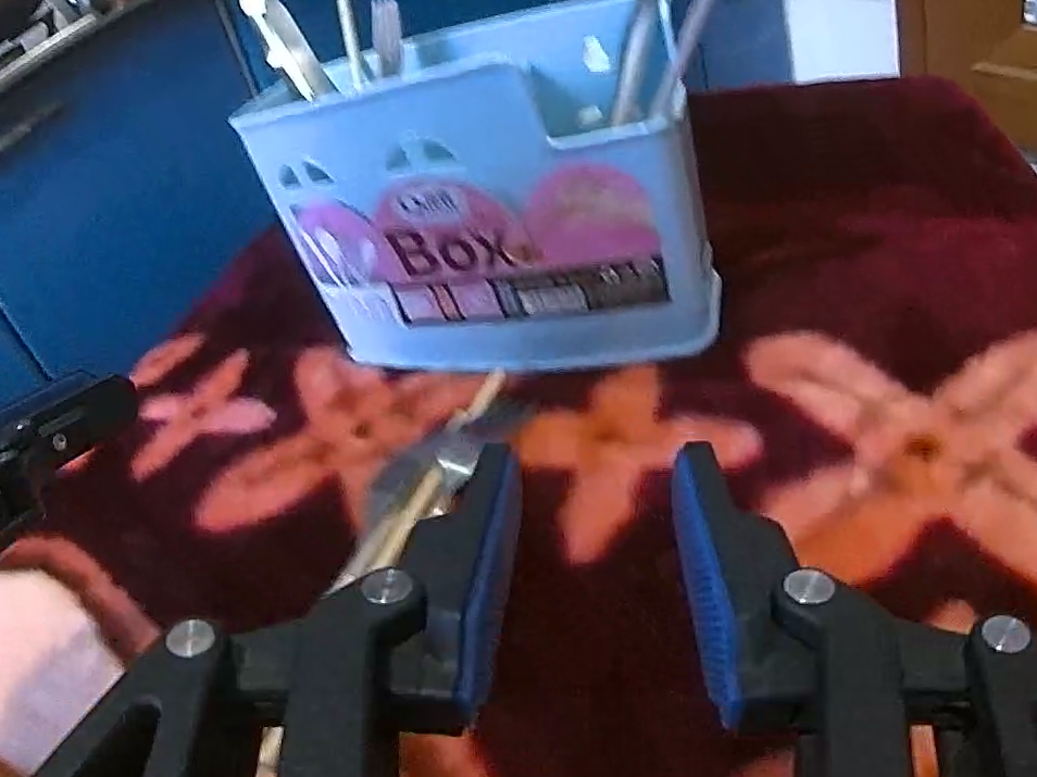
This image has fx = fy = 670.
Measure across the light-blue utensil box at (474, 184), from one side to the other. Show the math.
True size: about 15.9 cm
Opposite edges: (441, 31), (514, 370)
Size in the image = sqrt((514 - 441)^2 + (370 - 31)^2) = 347 px
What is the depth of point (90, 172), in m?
0.545
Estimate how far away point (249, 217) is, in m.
0.708
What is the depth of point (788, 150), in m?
0.415
